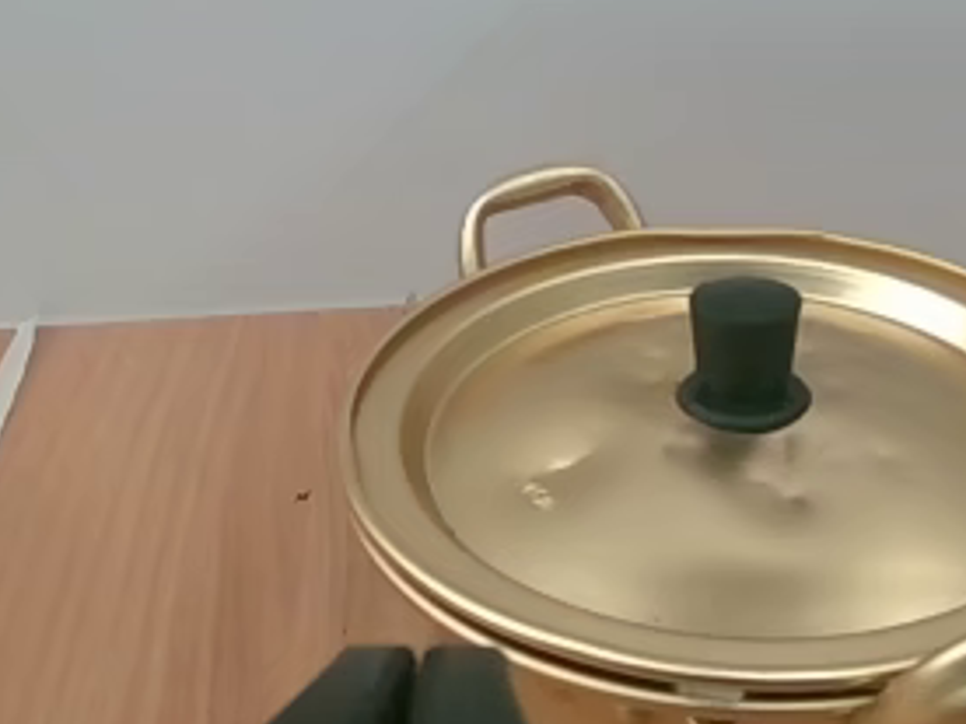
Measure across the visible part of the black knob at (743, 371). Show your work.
True size: about 3.2 cm
Edge pixels: (743, 278), (743, 431)
Apparent size = 431 - 278 = 153 px
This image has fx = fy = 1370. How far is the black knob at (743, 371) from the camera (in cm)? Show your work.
Depth = focal length * true size / apparent size = 1370 * 3.2 / 153 = 28.7 cm
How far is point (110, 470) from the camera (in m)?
0.406
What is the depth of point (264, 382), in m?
0.450
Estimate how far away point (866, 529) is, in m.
0.254
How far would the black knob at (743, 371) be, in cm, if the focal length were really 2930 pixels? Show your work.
Depth = focal length * true size / apparent size = 2930 * 3.2 / 153 = 61.3 cm
